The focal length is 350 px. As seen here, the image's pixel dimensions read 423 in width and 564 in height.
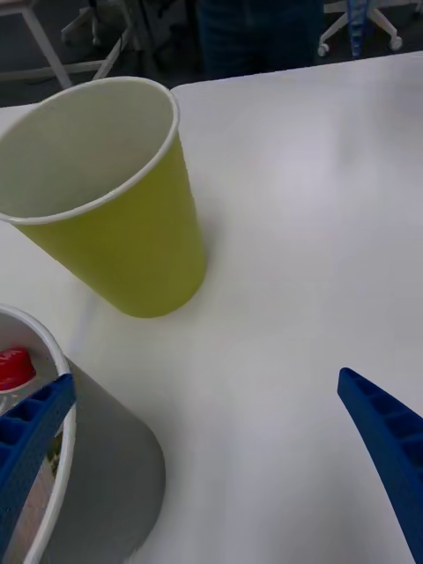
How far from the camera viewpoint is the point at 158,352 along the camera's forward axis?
447 mm

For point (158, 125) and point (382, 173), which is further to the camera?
point (382, 173)

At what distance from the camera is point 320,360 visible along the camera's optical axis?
1.304 feet

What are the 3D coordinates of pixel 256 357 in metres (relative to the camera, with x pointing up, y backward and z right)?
(-0.088, -0.416, 0.056)

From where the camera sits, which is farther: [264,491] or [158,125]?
[158,125]

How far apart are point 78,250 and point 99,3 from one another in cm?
388.8

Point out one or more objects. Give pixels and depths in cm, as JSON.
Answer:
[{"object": "gray bin", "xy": [105, 467], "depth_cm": 23.4}, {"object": "green bin", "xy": [131, 237], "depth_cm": 32.1}]

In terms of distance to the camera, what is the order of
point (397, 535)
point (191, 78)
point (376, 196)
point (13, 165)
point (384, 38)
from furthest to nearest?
1. point (191, 78)
2. point (384, 38)
3. point (376, 196)
4. point (13, 165)
5. point (397, 535)

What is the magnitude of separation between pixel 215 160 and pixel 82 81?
2.576m

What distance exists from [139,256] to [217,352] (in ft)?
0.521

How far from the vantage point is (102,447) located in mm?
233

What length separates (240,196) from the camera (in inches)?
22.02

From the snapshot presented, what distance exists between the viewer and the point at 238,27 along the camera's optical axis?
35.95 inches

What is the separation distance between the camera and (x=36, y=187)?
0.399 m

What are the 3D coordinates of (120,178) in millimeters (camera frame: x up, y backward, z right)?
(143, -469, -122)

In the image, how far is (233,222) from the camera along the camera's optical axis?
21.03 inches

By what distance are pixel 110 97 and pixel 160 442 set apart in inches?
15.50

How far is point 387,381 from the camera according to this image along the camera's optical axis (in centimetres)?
37.1
